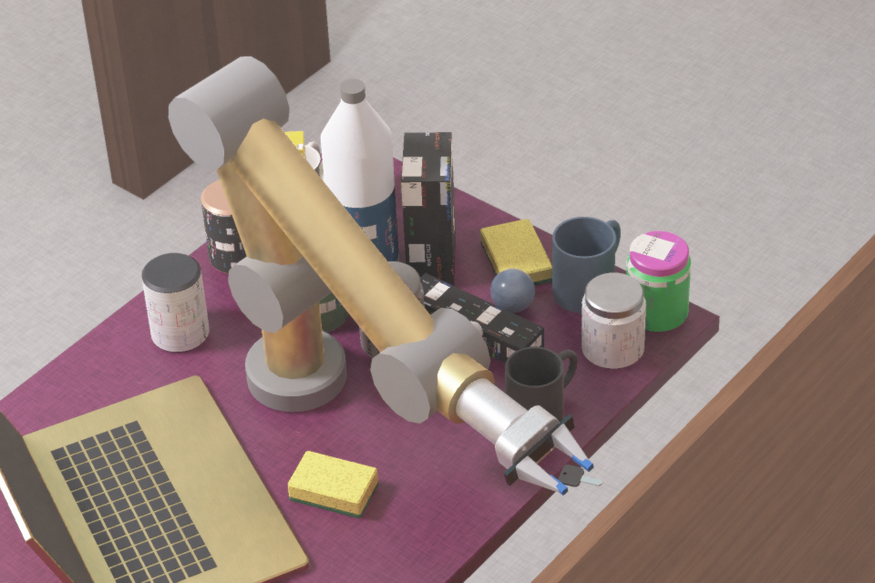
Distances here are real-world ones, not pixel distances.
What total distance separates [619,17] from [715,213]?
0.688 meters

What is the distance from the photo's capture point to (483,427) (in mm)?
2539

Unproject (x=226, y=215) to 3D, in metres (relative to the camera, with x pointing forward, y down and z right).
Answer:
(2.897, -0.097, -0.270)

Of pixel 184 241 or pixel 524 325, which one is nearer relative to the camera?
pixel 524 325

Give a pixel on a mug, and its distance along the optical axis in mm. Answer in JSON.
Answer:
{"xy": [539, 378], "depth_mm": 2760}

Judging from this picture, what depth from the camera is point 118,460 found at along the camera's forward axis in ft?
8.891

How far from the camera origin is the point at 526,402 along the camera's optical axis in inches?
106.12

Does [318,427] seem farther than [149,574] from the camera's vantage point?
Yes

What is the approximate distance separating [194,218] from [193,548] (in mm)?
1985

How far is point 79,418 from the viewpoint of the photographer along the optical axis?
2766 millimetres

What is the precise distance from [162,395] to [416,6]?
7.853 ft

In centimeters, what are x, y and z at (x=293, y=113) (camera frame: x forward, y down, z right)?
(476.9, -37.5, -30.2)

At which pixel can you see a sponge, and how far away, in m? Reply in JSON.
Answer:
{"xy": [333, 485], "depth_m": 2.647}

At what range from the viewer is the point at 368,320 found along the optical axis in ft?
8.490

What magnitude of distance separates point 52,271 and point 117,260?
0.418 ft

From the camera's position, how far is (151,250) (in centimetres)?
445.8

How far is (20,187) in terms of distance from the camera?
4618 mm

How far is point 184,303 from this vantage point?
280.8 centimetres

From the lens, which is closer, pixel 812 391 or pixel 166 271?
pixel 812 391
